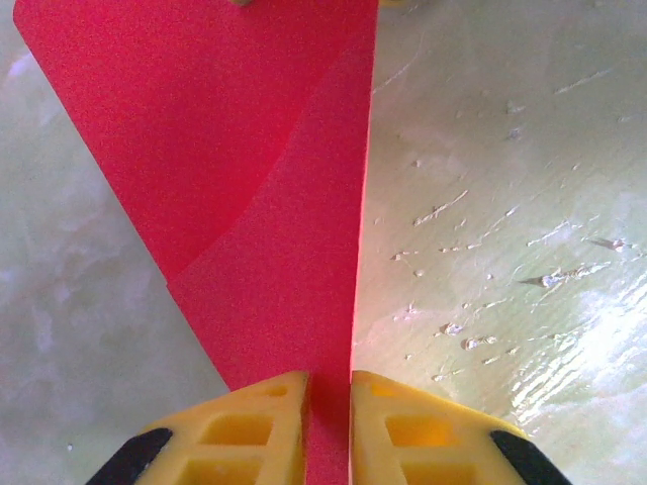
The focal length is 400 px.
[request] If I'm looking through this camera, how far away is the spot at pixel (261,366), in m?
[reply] About 0.112 metres.
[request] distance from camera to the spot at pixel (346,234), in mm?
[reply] About 109 millimetres.
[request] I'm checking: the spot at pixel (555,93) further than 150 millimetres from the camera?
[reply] No.
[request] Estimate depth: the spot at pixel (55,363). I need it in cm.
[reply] About 13.1 centimetres.
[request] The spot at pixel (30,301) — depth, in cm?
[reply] About 13.4 centimetres.
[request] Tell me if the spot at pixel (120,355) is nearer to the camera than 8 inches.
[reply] Yes.
